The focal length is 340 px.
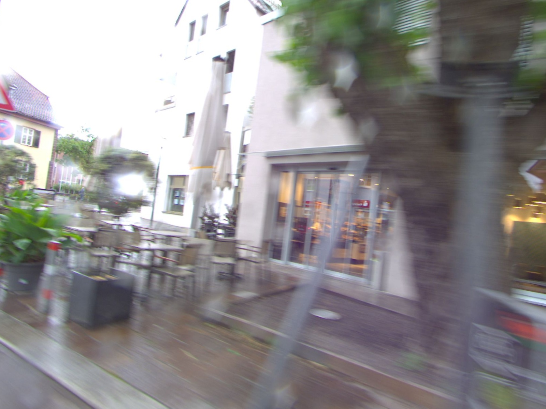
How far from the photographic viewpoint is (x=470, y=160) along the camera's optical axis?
2481mm

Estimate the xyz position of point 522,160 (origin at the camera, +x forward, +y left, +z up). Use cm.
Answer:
(233, -180, 31)

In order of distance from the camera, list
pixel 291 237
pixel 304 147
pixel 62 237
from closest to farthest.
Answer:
1. pixel 62 237
2. pixel 304 147
3. pixel 291 237

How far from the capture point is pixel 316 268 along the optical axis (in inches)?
354

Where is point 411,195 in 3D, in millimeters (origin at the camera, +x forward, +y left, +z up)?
(2406, -1009, 65)

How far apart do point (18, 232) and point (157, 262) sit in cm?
1755

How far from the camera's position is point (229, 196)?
16.9 m

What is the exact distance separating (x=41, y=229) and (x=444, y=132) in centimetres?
496

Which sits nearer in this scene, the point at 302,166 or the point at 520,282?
the point at 520,282

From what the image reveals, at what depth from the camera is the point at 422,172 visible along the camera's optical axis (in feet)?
7.61

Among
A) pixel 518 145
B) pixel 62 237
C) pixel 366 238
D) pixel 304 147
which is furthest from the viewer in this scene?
pixel 304 147

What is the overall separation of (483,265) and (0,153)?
38.7 meters

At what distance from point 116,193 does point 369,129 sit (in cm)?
289

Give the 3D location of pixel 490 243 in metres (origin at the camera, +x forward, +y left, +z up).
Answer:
(1.87, -1.25, -0.22)

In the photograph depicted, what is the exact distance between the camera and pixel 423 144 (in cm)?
224

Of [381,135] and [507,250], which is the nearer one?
[381,135]

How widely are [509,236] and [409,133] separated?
162 centimetres

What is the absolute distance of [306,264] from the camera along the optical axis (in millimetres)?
9178

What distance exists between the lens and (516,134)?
236 cm

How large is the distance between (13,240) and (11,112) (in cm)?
221

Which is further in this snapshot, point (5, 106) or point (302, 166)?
point (302, 166)

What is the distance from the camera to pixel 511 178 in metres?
2.37

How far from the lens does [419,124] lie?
217cm
